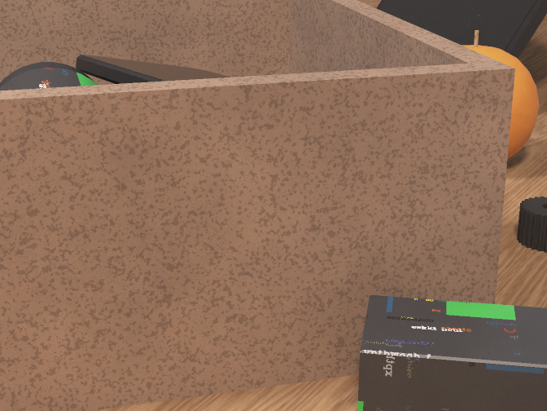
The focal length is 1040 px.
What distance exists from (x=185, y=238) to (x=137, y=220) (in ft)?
0.06

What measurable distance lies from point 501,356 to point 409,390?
0.106 ft

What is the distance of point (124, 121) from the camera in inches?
13.83

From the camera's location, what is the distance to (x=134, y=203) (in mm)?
362

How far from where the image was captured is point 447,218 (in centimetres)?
39.9

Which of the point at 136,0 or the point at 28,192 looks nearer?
the point at 28,192

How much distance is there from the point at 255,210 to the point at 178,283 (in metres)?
0.04

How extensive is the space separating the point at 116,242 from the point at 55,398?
0.06 m

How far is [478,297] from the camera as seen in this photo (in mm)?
415

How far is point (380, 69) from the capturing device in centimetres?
38.3

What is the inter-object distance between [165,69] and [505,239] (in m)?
0.20

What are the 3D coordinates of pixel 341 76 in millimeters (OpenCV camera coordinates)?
(24, -46, 372)

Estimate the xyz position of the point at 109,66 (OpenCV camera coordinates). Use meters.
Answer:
(-0.077, -0.065, 0.484)

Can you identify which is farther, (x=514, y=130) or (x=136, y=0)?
(x=514, y=130)

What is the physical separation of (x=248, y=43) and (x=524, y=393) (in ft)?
1.07

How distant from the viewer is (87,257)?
364 millimetres

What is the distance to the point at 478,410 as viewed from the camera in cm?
34.8

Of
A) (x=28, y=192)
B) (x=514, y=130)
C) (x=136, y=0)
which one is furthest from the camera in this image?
(x=514, y=130)

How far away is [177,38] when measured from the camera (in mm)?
599

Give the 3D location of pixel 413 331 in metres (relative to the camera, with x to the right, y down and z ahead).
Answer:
(0.049, 0.044, 0.361)

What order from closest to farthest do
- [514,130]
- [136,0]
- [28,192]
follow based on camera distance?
[28,192], [136,0], [514,130]

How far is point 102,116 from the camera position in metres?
0.35
